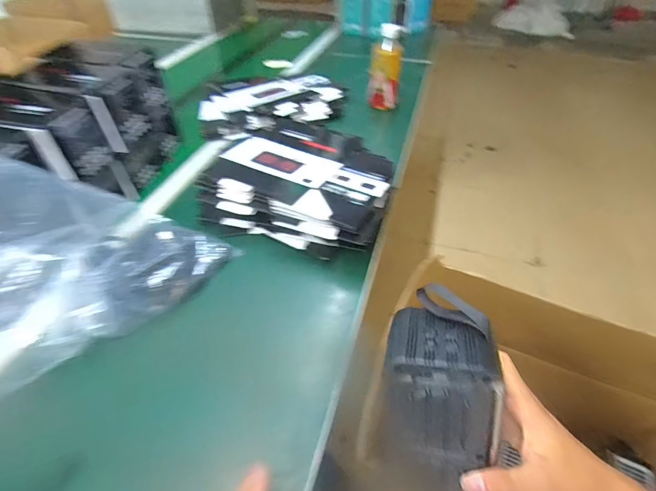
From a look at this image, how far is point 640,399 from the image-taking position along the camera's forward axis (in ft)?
2.355

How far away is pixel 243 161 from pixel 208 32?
1.165 meters

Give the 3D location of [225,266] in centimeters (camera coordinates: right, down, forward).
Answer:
(-15.7, 3.2, 54.1)

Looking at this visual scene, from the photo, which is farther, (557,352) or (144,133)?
(557,352)

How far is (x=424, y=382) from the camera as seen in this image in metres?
0.276

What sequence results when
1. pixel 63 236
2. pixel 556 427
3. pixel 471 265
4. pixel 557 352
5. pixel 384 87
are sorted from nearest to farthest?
pixel 556 427, pixel 63 236, pixel 557 352, pixel 384 87, pixel 471 265

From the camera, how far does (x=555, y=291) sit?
1.573m

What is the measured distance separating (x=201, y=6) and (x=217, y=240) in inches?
52.39

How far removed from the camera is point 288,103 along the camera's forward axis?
2.938ft

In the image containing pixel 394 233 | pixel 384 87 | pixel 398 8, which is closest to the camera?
pixel 384 87

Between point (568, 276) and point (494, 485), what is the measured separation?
1538 mm

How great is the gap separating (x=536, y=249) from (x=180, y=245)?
1.535 m

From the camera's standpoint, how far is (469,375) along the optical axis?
26.5 cm

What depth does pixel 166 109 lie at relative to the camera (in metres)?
0.767

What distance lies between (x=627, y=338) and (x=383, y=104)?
745mm

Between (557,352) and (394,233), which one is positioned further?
(394,233)

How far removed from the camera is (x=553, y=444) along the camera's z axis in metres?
0.302

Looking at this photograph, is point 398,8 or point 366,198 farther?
point 398,8

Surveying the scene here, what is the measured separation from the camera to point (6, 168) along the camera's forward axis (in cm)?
42.1

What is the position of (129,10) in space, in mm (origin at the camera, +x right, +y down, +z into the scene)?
(-879, -1043, 1573)

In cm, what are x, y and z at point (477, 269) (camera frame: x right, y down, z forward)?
(71.4, 11.3, 168.9)

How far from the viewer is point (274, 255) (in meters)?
0.561

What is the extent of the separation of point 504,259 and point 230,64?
1.509 meters
